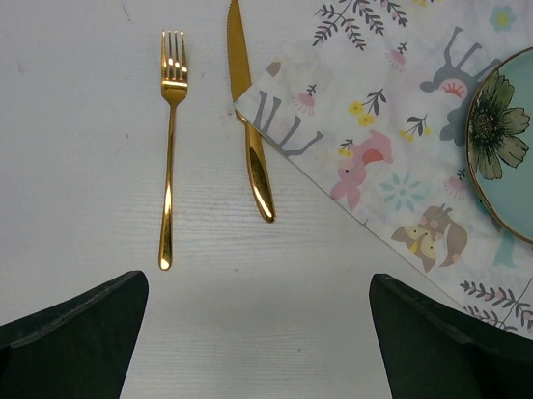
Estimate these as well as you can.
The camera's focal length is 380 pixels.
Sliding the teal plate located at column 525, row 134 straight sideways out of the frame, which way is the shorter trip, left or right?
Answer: Right.
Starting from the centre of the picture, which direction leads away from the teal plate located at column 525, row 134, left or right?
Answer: Left.
